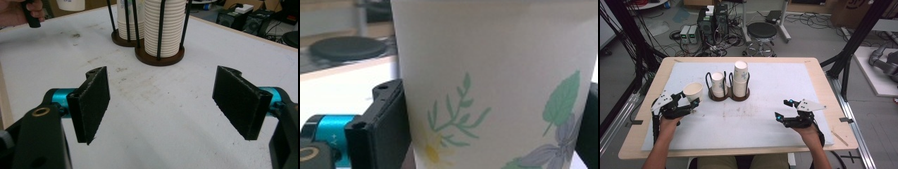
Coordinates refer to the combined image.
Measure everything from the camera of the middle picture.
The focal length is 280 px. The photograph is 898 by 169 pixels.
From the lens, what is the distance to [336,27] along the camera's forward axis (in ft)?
6.143

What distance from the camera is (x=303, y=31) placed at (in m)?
1.730

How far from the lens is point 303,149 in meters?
0.068

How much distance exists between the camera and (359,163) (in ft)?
0.237

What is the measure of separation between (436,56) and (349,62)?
1.110 metres

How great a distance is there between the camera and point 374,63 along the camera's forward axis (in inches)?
18.49

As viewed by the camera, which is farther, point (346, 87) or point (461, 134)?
point (346, 87)

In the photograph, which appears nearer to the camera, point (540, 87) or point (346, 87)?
point (540, 87)

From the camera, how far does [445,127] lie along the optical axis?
0.240 feet

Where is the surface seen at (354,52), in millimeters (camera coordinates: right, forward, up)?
(-372, 1134, 127)

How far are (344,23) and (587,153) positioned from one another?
1999mm

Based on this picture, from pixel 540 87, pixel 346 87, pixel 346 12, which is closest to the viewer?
pixel 540 87

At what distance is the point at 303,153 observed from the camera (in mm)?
66

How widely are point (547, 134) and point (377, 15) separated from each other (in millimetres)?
2766

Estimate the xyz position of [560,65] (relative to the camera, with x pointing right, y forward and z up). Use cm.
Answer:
(2.6, 6.4, 0.5)

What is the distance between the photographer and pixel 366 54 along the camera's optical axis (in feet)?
3.700

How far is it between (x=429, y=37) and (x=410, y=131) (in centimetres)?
3.7
